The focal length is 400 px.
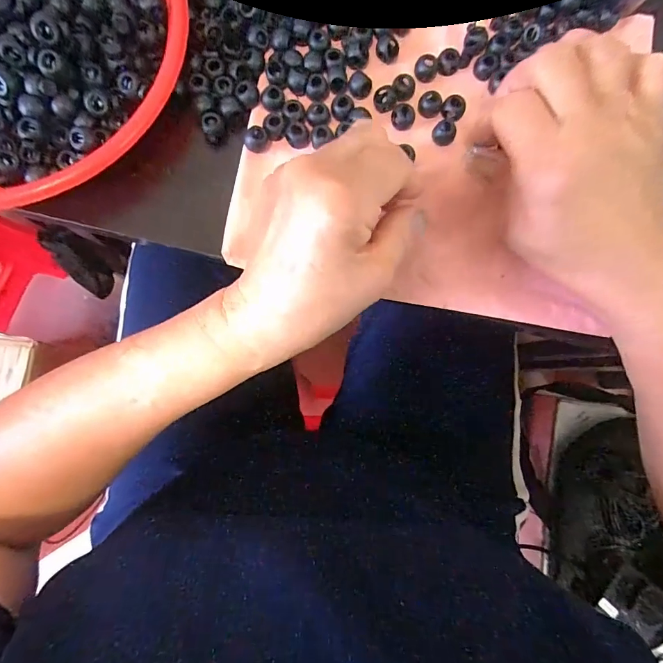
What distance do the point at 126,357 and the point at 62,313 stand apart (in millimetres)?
964

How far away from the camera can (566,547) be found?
508 millimetres

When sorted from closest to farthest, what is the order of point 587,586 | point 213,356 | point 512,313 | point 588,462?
1. point 213,356
2. point 512,313
3. point 587,586
4. point 588,462

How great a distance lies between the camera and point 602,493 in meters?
0.524

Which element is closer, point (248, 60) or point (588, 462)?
point (248, 60)

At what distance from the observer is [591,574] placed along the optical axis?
19.37 inches

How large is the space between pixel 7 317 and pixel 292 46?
0.940 metres

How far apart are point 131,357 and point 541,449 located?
0.551m

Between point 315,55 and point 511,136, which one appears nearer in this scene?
point 511,136

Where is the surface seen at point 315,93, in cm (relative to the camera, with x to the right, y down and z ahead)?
(-1.0, -15.8, 26.2)

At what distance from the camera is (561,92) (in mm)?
195

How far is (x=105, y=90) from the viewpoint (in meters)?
0.239

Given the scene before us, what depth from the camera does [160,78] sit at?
239 millimetres

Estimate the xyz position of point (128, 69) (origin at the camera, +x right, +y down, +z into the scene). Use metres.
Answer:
(-0.124, -0.159, 0.241)

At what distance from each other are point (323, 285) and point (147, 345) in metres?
0.102

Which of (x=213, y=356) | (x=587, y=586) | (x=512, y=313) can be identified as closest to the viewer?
(x=213, y=356)

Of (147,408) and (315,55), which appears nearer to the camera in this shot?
(147,408)

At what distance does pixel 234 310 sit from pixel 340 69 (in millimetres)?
186

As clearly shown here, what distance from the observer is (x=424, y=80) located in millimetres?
274

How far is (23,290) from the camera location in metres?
0.886

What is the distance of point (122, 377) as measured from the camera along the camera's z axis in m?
0.205

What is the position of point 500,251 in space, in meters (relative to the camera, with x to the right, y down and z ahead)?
(0.110, -0.052, 0.257)

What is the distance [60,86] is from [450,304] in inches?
10.58
